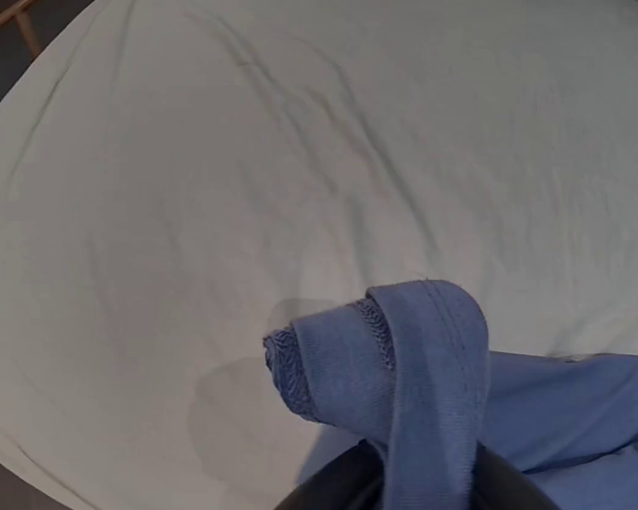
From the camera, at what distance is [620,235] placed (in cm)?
24.8

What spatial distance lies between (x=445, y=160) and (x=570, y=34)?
1.523ft

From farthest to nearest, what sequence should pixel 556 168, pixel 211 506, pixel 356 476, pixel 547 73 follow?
pixel 547 73 > pixel 556 168 > pixel 211 506 > pixel 356 476

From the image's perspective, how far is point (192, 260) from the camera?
27.3 cm

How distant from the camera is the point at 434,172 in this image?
28.8 cm

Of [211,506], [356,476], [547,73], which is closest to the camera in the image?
[356,476]

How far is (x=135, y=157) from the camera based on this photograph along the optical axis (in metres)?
0.329

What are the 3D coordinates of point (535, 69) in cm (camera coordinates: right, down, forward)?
(27.4, -26.5, 36.3)

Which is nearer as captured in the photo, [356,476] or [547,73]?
[356,476]

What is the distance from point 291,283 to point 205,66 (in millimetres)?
309

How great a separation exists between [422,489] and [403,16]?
1.779 ft

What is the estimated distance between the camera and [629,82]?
0.369 metres

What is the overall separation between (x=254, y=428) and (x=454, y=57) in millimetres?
448

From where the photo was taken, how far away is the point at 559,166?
28.7cm

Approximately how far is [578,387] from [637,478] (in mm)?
89

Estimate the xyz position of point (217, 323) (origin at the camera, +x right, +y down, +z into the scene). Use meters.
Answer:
(-0.077, 0.049, 0.252)

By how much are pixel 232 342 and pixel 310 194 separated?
5.17 inches

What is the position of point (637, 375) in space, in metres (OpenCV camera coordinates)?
(0.244, 0.095, 0.177)

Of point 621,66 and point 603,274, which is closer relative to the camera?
point 603,274

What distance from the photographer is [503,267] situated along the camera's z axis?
24.5 centimetres

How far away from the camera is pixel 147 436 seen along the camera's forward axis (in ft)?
0.733

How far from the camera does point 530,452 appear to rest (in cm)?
16.2

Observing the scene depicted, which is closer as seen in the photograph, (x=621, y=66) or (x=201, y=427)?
(x=201, y=427)
